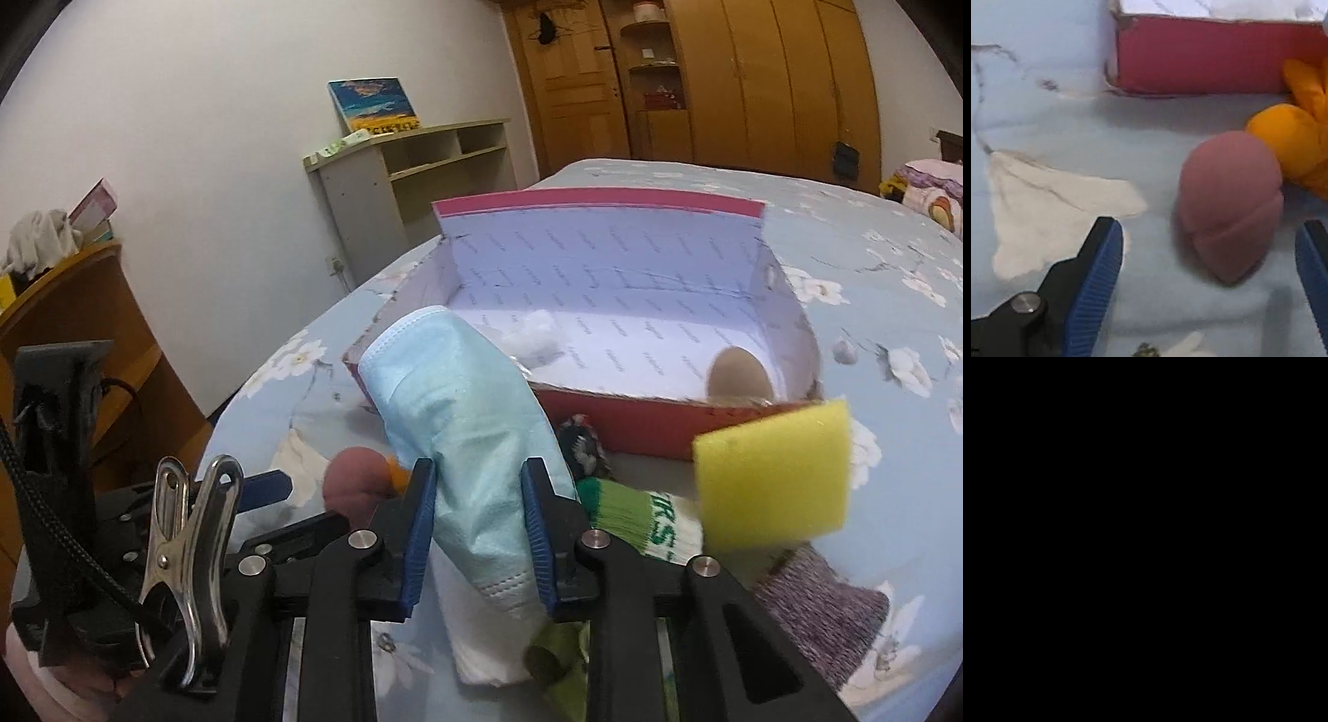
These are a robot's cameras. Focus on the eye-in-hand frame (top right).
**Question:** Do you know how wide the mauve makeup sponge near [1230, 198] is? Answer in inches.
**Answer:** About 1.4 in.

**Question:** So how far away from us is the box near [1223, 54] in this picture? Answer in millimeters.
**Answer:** About 171 mm.

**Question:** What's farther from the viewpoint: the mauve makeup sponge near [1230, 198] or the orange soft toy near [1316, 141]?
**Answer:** The orange soft toy.

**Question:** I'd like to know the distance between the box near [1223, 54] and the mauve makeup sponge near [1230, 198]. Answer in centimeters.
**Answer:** About 7.1 cm.

